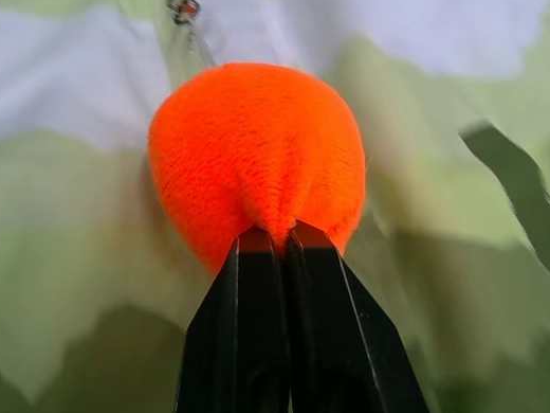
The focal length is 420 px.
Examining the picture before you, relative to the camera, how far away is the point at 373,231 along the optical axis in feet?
0.48

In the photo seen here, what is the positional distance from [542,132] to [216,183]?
15.2 centimetres

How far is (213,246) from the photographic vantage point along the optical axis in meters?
0.10

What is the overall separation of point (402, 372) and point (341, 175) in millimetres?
56

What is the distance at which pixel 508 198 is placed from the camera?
15.7 cm

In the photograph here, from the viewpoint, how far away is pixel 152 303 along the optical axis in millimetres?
120

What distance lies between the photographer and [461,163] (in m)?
0.16

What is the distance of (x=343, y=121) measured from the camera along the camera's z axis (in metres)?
0.12

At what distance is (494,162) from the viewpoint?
0.17 m

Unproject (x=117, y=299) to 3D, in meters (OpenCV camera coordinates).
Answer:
(-0.046, 0.027, 0.119)

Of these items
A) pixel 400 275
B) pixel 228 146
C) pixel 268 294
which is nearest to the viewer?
pixel 268 294

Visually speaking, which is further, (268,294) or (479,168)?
(479,168)

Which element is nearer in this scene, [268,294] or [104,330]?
[268,294]

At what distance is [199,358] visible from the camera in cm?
6.3

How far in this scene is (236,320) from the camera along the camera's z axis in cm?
6.5

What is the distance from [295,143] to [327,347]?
0.170 feet

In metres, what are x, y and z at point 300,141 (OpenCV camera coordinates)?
(0.006, -0.016, 0.101)

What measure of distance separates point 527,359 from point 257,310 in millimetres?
101

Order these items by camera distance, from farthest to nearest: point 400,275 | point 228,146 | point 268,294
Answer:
point 400,275, point 228,146, point 268,294

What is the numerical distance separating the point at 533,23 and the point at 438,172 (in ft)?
0.41

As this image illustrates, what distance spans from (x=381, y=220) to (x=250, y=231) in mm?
73

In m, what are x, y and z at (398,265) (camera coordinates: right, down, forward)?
(0.041, 0.019, 0.141)

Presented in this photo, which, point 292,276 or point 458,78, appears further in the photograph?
point 458,78
